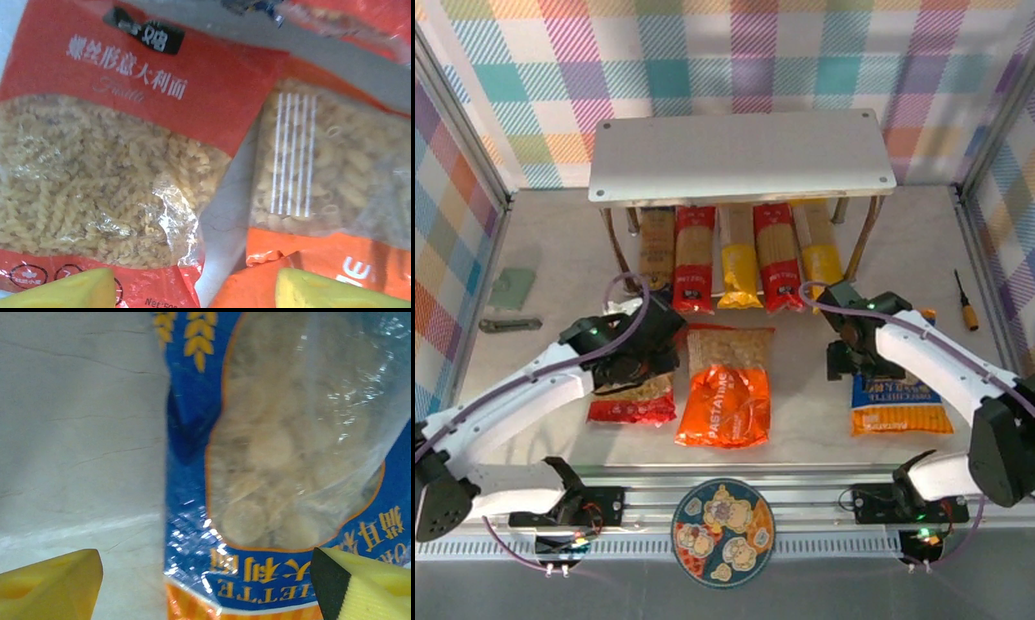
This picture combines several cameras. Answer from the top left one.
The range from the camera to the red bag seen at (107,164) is 185 mm.
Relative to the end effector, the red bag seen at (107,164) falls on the left.
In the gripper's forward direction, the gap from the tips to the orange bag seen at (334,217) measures 90 mm.
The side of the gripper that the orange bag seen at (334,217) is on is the right.
